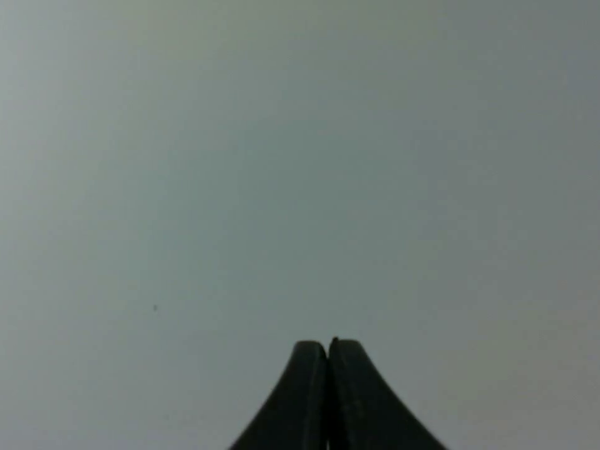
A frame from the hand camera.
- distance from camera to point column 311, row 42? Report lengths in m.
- 0.601 m, roughly.
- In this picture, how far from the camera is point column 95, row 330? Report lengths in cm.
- Somewhere near 62.1 cm.
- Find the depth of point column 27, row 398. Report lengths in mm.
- I'd say 628 mm.
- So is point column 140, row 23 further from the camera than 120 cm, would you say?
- no
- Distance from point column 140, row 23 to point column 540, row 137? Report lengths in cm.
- roughly 43.8 cm
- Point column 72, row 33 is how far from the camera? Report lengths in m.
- Depth: 0.637 m.
